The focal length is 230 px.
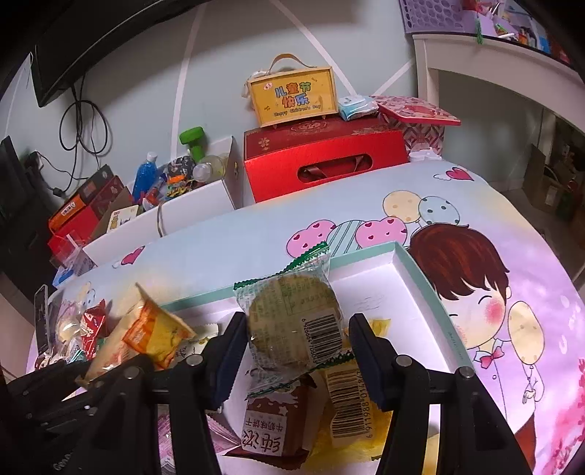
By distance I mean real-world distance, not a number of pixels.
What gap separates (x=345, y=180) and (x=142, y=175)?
55.5cm

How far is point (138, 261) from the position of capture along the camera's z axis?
31.8 cm

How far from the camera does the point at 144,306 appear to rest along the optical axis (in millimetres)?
131

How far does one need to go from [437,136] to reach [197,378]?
2.234 feet

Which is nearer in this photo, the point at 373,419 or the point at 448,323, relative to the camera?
the point at 373,419

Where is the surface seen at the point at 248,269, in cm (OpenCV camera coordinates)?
(-5.6, 1.4, 26.0)

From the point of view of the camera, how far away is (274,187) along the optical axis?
403mm

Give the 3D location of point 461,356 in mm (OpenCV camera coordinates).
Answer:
(124, 74, 123)

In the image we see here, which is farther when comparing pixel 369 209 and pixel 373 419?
pixel 369 209

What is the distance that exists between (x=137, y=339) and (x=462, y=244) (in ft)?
1.040

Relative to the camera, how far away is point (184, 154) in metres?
0.575

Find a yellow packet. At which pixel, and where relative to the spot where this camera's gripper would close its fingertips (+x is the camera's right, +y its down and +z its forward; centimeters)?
(347, 402), offset (2.8, 4.4, -2.4)

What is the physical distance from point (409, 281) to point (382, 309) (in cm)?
3.8

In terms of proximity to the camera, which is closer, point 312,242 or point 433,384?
point 433,384

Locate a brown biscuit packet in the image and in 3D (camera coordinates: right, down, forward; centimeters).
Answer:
(274, 424), at (-1.4, 11.2, 12.1)

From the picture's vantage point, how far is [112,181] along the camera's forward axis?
20.44 inches

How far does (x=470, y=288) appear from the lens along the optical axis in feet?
0.561

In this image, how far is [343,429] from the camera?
0.313ft

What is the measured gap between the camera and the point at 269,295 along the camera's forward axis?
0.119m

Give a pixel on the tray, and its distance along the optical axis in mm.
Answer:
(420, 277), 175 mm
